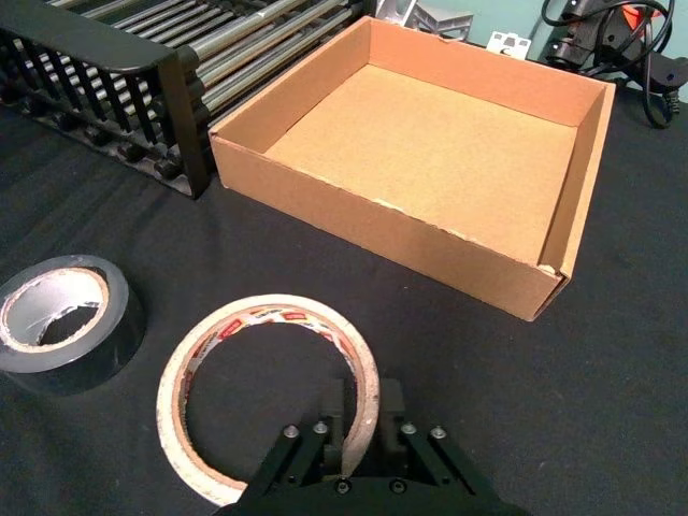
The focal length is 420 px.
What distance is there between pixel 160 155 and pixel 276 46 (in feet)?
0.34

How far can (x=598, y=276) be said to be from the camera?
23.7cm

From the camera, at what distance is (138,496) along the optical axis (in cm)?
15.8

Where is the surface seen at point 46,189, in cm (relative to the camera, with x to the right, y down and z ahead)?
(-18.4, -4.6, 25.7)

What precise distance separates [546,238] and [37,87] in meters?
0.35

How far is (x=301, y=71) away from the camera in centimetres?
29.1

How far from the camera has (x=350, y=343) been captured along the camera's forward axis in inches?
7.51

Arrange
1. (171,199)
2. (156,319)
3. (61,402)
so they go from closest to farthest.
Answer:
(61,402), (156,319), (171,199)

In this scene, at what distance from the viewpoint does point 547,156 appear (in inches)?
11.98

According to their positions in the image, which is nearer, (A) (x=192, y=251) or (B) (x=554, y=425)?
(B) (x=554, y=425)

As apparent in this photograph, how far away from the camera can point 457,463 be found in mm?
139

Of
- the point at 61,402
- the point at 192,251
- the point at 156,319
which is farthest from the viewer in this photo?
the point at 192,251

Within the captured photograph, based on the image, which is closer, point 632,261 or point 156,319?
point 156,319

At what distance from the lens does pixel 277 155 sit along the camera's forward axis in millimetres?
288

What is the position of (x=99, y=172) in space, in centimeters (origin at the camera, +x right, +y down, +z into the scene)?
(-15.9, -5.9, 26.9)

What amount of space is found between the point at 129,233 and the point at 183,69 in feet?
0.31

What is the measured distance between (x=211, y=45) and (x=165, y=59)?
1.55 inches

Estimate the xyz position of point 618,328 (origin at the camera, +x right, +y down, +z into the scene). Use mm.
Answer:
(140, 33, 216)

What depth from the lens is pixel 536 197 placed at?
275 millimetres

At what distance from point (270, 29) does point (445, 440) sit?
9.98 inches

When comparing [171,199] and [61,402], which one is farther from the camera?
[171,199]

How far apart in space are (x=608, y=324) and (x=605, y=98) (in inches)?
6.49

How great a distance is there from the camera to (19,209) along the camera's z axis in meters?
0.25
